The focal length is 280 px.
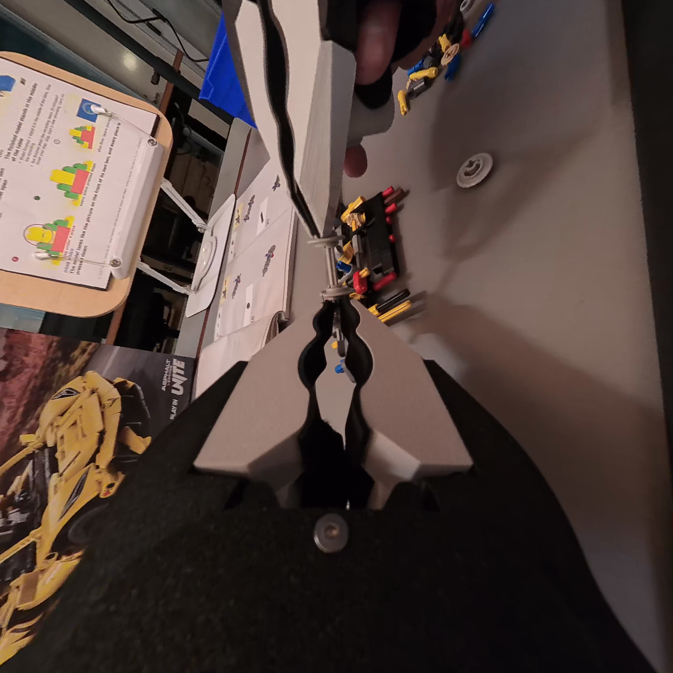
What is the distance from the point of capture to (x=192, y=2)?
391.1 centimetres

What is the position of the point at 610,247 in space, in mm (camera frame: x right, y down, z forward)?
(104, -34, 107)

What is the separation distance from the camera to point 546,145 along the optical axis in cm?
13.3

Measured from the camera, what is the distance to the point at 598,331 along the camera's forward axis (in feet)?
0.339

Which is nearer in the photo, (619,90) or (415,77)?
(619,90)

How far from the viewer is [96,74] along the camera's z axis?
3.180m

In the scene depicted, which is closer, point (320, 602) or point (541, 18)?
point (320, 602)

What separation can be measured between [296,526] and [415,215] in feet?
0.606

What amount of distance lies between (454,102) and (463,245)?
0.106m

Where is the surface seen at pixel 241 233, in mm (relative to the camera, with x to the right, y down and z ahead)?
(-144, -156, 429)

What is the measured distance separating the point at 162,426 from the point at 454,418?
44.1 cm

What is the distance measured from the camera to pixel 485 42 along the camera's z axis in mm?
174

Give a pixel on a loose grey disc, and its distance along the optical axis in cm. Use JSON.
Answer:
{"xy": [474, 170], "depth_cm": 15.3}

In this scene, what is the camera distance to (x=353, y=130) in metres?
0.124

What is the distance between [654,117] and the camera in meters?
0.095

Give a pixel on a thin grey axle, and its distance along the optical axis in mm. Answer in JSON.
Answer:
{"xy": [330, 268], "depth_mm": 143}

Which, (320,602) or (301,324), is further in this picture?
(301,324)

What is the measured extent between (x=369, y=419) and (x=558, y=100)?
6.87 inches

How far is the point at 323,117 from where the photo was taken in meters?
0.105
